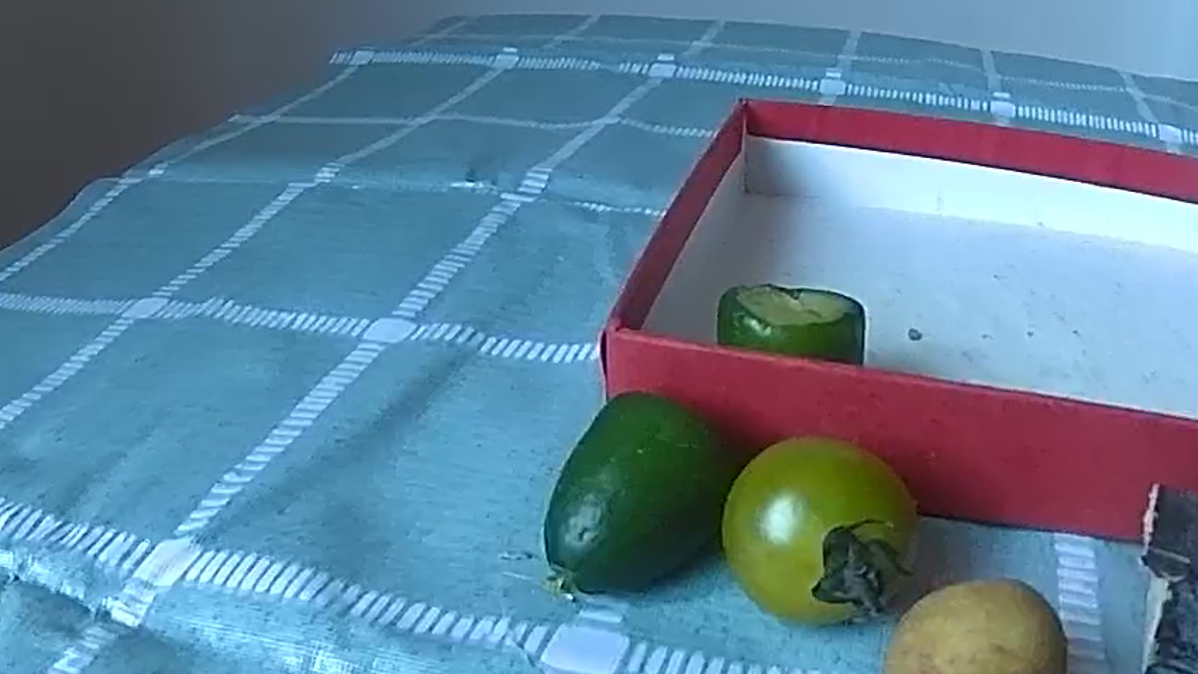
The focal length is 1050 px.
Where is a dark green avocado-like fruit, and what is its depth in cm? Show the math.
Pixel: (643, 485)
Edges: (612, 593), (666, 399)
Size in the image = √((666 − 612)² + (593 − 399)²) = 201 px
Physical size ≈ 3.7 cm
Distance = focal length × physical size ÷ size in the image = 1050 × 3.7 ÷ 201 = 19.3 cm
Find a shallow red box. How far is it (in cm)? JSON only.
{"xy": [1090, 320], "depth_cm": 29.3}
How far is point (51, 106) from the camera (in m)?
0.784
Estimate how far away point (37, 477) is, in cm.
20.9
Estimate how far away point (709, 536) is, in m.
0.197
